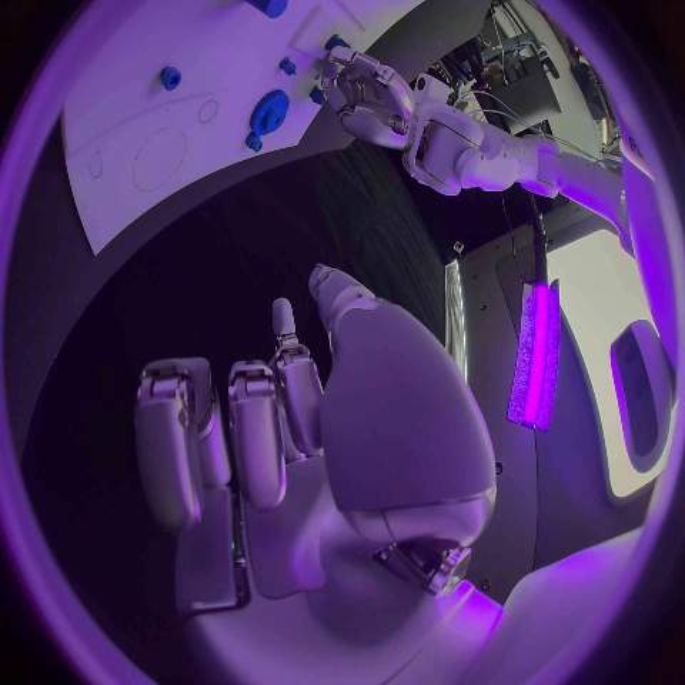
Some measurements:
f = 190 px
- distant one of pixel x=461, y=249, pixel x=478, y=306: pixel x=461, y=249
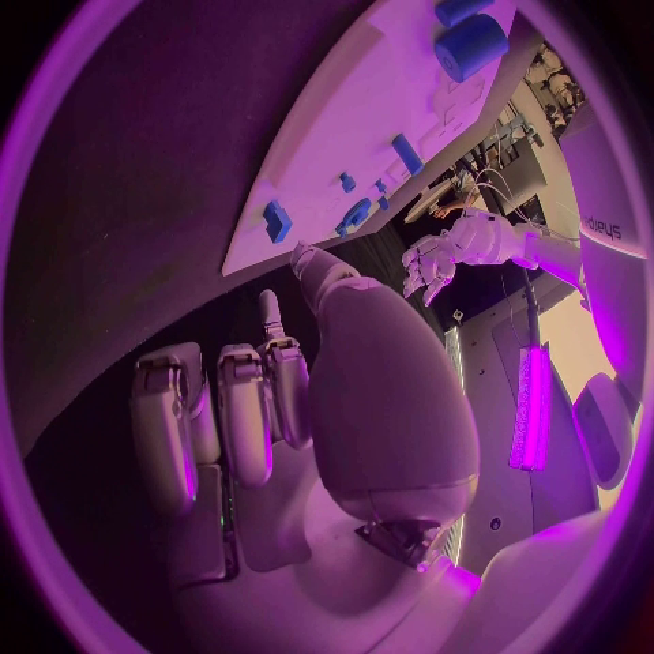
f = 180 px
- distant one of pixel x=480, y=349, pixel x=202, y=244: pixel x=480, y=349
